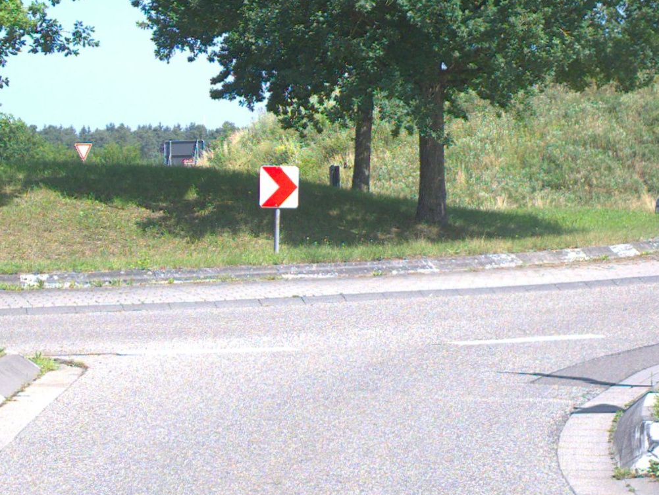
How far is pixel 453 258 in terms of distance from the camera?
2752cm

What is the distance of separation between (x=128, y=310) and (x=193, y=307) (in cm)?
66

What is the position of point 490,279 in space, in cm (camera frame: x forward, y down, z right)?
(2624, 37, 187)

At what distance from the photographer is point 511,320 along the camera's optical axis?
2154 cm

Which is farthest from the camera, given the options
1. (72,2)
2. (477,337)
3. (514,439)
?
(72,2)

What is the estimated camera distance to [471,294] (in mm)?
24756

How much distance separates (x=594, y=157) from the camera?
62549 millimetres

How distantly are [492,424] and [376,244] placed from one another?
16.1 meters

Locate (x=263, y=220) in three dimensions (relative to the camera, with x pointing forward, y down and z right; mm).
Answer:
(30517, -366, -894)

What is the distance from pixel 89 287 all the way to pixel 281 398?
9617 mm

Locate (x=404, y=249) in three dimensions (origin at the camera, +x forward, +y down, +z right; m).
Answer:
(27.62, 0.02, 0.92)

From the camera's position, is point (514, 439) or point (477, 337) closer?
point (514, 439)

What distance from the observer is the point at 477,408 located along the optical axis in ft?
48.6

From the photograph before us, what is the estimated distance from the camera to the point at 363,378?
16797mm

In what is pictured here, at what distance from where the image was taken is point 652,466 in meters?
11.9

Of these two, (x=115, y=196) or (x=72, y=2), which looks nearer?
(x=72, y=2)

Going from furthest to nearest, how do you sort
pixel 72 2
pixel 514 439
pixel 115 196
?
pixel 115 196, pixel 72 2, pixel 514 439

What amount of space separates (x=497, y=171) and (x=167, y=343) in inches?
1737

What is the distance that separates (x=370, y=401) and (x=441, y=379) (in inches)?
56.7

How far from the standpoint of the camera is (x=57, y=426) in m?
13.8

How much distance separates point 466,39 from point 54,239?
5748 mm

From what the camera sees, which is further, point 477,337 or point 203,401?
point 477,337

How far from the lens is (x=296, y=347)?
1911 centimetres
